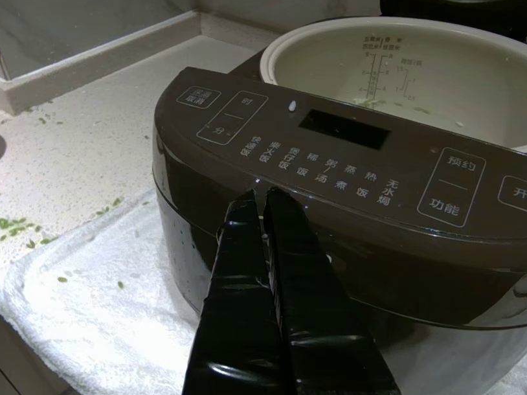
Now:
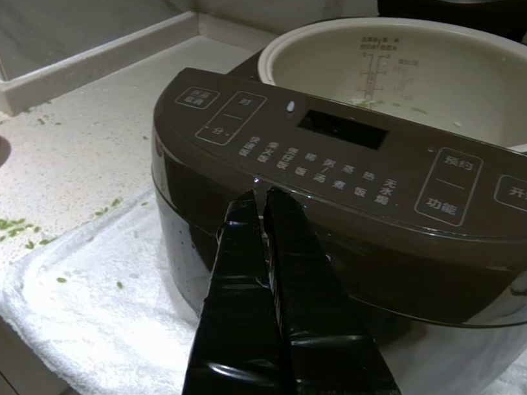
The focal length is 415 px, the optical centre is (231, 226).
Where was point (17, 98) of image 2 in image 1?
[19, 97]
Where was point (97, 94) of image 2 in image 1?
[99, 93]
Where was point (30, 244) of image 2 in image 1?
[31, 243]
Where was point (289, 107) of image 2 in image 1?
[291, 106]
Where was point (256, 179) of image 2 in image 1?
[257, 179]
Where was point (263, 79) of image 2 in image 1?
[265, 79]
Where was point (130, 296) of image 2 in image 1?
[131, 296]
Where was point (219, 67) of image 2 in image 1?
[220, 66]
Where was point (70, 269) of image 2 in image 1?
[71, 269]
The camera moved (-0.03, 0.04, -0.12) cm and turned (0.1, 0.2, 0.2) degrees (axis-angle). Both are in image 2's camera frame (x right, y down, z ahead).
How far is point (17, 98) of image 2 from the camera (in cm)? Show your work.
In image 1: (19, 97)
Lens distortion: small
Without the rotation = (19, 97) rotated by (-0.1, -0.2, -0.2) degrees = (17, 98)
Shift in x = 17 − 17 = 0 px, too small to triangulate
Depth by eye ≈ 59.6 cm
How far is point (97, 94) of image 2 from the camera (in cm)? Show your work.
In image 1: (99, 93)
Lens distortion: small
Without the rotation = (99, 93) rotated by (-0.1, -0.2, -0.2) degrees = (97, 94)
Shift in x = 97 − 97 = 0 px, too small to triangulate
Depth by eye ≈ 65.2 cm
